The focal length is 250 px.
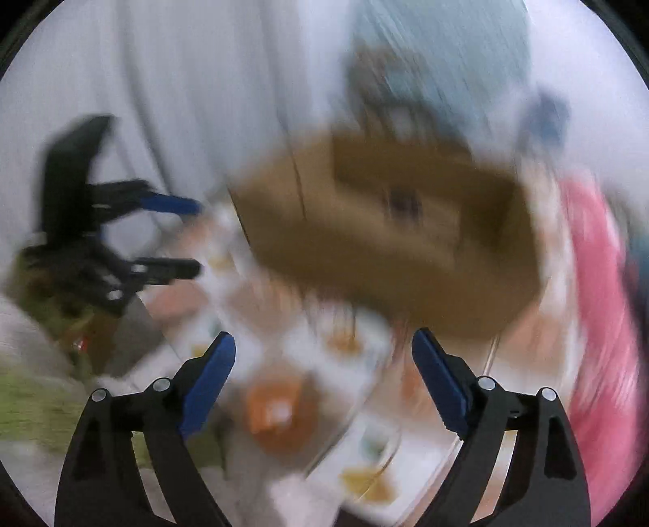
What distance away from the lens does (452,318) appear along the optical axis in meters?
0.223

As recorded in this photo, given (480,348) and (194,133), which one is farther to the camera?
(194,133)

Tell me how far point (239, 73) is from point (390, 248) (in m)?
1.433

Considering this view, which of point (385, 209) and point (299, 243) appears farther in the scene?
point (385, 209)

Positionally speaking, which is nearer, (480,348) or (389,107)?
(480,348)

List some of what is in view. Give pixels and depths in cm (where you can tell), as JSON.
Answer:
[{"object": "pink cloth", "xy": [596, 284]}, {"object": "wristwatch", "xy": [404, 203], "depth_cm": 37.1}, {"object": "open cardboard box", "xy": [390, 227]}, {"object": "blue patterned hanging", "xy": [438, 61]}]

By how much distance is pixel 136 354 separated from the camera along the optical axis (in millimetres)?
250

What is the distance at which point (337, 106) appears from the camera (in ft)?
5.075

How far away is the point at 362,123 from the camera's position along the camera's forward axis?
1.553 m

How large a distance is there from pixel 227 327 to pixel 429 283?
8.66 inches

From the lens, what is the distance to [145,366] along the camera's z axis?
240 millimetres

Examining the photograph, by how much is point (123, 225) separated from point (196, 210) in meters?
1.037

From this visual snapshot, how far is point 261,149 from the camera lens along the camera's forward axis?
1422 millimetres

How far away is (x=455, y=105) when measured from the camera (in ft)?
4.123

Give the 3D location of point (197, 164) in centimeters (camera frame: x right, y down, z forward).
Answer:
(-64.5, -55.1, 108.7)

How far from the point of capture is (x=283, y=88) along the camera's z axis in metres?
1.323

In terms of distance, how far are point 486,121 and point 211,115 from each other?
66.39 inches

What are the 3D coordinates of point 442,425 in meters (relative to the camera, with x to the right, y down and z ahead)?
(0.106, 0.137, 0.176)
